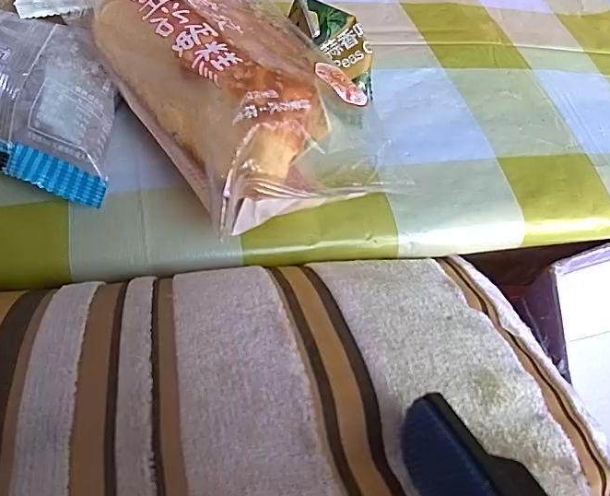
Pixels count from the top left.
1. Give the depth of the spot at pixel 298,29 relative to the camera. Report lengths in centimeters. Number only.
19.5
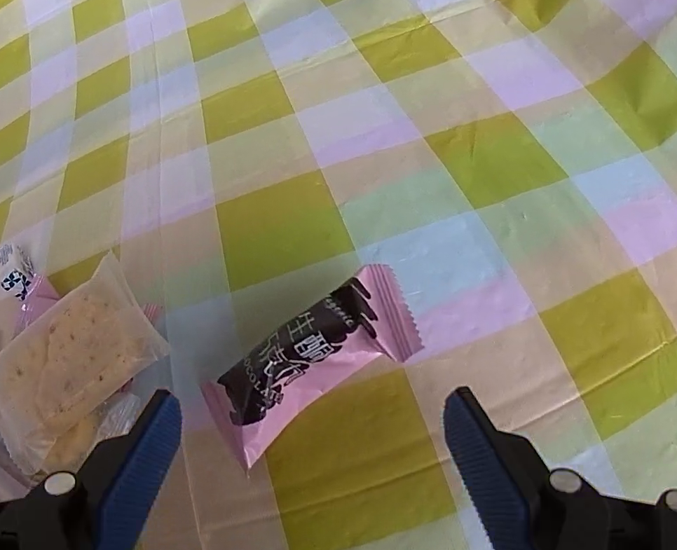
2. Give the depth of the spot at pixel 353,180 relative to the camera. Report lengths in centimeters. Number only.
21.0
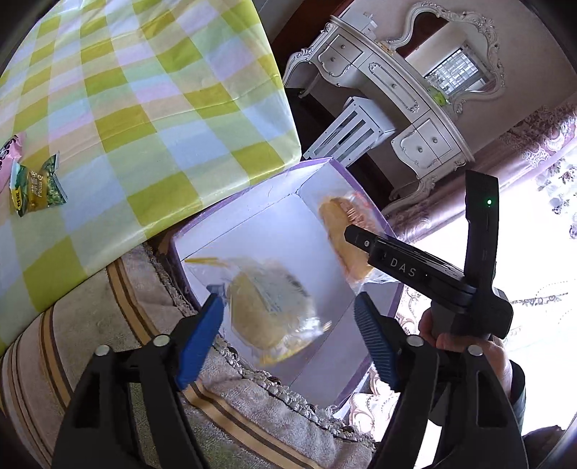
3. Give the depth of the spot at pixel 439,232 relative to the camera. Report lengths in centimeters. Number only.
104.7
